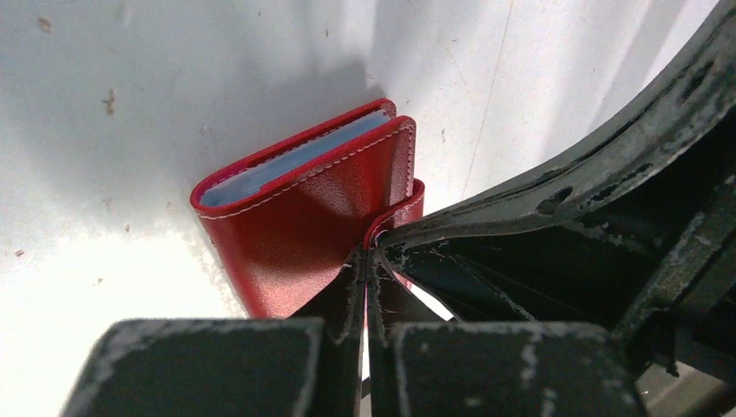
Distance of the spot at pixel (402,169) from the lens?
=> 13.8 cm.
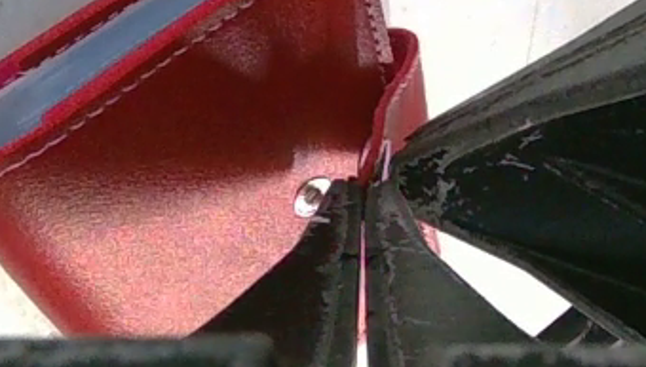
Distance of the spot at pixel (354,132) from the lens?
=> 15.4 cm.
